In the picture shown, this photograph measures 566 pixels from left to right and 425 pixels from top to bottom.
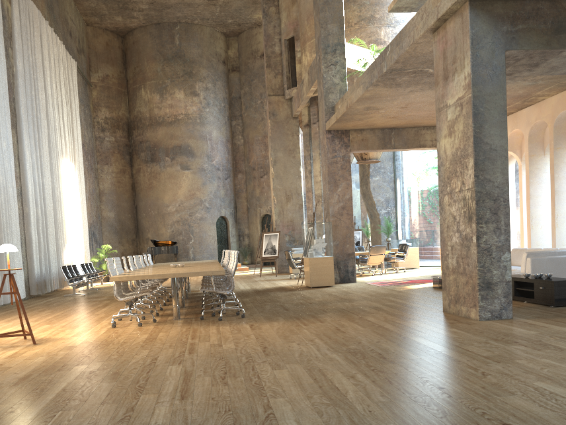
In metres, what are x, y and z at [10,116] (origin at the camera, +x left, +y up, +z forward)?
(6.88, 2.40, 14.98)

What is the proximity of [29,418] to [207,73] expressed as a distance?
26.1 meters

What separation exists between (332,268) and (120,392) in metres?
9.70

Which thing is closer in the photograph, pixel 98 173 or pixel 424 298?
pixel 424 298

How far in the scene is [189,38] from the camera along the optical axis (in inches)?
1112

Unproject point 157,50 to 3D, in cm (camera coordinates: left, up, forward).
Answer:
(585, 743, 2804)

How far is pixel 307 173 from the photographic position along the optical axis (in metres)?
23.0

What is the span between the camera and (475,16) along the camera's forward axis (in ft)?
24.0

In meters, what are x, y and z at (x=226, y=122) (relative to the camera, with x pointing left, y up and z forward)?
(2.79, 4.36, 29.39)

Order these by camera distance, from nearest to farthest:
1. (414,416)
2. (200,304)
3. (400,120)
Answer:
(414,416) < (200,304) < (400,120)

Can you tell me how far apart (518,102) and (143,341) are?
9.98 m

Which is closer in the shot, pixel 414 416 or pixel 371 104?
pixel 414 416

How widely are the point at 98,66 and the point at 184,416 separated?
87.9 ft

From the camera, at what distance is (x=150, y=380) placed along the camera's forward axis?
476cm

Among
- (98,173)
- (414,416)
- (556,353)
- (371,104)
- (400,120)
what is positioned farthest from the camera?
(98,173)

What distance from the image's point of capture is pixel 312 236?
170 ft

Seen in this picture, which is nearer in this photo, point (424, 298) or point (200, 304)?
point (424, 298)

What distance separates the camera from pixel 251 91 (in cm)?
2940

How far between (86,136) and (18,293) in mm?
19332

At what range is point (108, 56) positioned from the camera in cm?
2839

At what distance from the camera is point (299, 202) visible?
2177cm

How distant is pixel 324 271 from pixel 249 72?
1792 cm

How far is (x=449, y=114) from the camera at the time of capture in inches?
310
